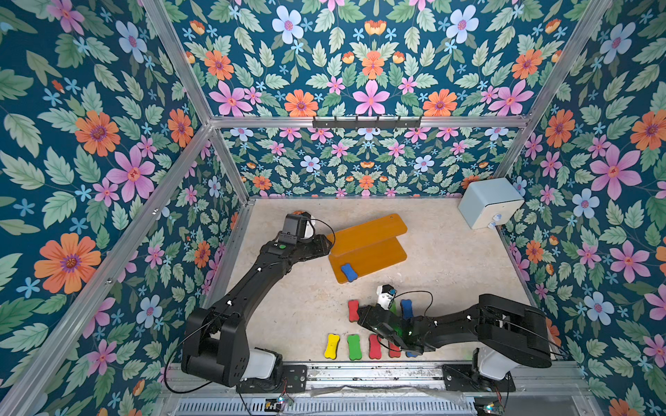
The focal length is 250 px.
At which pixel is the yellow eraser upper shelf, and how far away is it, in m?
(333, 340), 0.812 m
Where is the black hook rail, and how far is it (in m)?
(335, 123), 0.936 m
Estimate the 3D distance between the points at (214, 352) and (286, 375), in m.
0.393
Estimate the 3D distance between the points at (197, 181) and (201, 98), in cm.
28.9
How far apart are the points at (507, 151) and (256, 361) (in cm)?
116.7
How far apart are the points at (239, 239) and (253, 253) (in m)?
0.116
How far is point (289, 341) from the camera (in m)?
0.827
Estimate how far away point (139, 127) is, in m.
0.678
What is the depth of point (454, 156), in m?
1.101
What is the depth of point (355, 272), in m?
0.955
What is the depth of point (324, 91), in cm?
87.8
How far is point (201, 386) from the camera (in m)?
0.441
